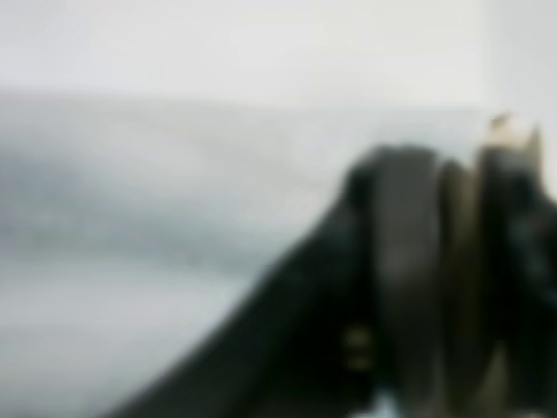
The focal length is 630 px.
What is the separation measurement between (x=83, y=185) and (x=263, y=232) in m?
0.049

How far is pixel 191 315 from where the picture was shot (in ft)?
0.575

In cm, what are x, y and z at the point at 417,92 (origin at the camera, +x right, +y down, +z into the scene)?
(4.4, -3.7, 19.9)

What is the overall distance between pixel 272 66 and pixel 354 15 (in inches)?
1.25

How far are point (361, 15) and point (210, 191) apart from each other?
0.267 ft

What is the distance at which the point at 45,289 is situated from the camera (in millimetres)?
186

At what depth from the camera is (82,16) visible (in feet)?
0.770

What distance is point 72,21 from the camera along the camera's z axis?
235mm

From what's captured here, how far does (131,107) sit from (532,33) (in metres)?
0.126

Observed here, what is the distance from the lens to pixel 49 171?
0.187m

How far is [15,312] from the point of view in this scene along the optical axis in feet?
0.610

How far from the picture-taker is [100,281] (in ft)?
0.601

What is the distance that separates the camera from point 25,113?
0.196 meters

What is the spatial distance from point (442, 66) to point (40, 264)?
128mm

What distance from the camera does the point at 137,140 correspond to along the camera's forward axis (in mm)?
188

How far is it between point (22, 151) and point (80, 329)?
0.162ft

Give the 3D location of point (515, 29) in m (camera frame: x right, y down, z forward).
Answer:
(0.077, -0.060, 0.199)

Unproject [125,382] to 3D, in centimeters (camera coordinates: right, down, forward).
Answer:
(-3.6, 4.3, 17.0)
